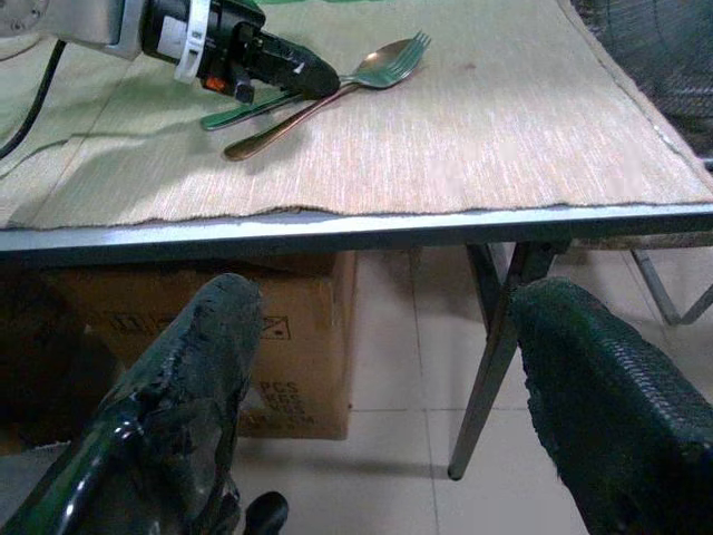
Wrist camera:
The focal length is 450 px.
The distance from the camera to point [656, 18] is 56.6 centimeters.
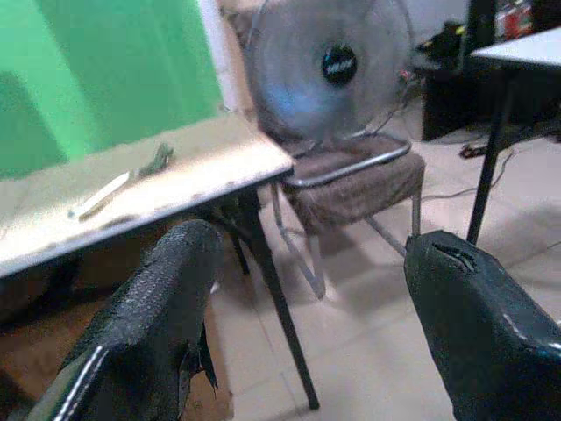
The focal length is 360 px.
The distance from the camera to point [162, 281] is 6.9 centimeters.
